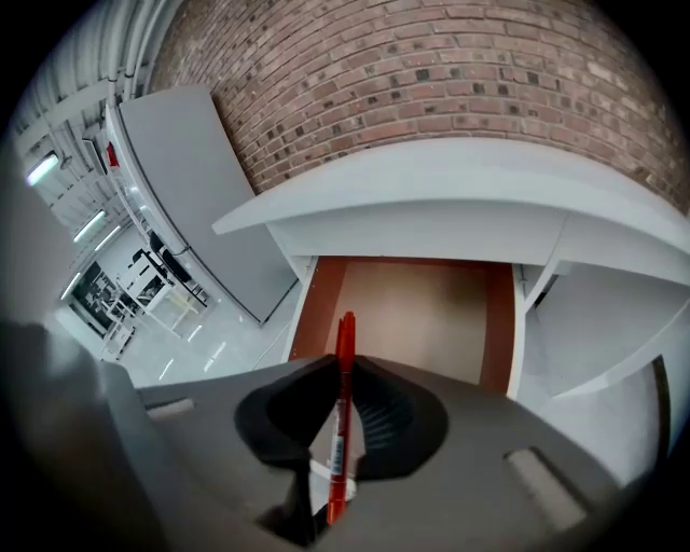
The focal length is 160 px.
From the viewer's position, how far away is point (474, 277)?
0.236 meters

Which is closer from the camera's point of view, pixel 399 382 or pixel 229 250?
pixel 399 382

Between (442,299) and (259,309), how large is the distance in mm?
1077

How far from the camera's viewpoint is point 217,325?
1.199 metres

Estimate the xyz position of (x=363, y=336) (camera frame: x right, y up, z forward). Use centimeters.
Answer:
(3.3, -11.1, 28.0)

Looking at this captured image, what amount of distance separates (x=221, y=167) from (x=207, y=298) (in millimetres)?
1560

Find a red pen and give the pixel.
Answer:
(342, 415)

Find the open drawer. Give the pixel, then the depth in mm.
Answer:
(426, 307), 255 mm

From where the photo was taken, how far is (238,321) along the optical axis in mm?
1153

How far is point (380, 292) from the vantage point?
0.986 feet

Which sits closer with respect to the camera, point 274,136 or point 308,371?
point 308,371

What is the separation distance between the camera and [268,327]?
103.5cm

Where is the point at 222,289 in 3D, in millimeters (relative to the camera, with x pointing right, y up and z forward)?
(-685, -81, 779)

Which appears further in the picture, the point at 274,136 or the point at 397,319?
the point at 274,136

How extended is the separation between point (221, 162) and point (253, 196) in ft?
0.932

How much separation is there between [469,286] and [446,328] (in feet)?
0.268

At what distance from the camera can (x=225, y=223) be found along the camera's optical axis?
150 millimetres

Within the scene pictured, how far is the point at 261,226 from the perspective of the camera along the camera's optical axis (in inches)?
38.24

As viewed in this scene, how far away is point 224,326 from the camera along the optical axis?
3.803 feet
